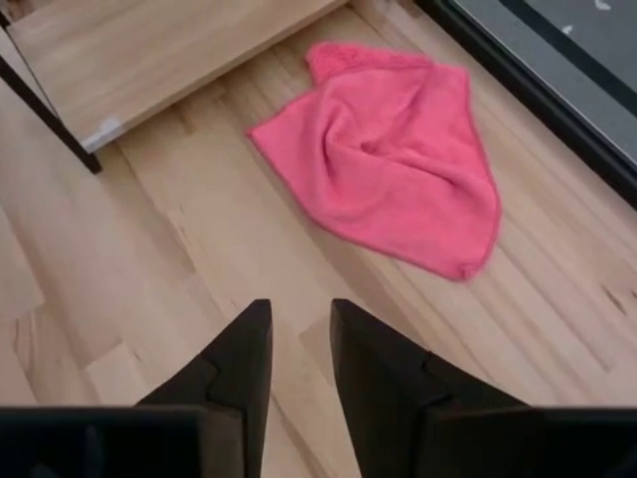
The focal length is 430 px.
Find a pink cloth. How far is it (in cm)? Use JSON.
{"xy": [370, 145], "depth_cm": 43.4}
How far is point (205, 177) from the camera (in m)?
0.457
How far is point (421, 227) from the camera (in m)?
0.417
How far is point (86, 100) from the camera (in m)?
0.442
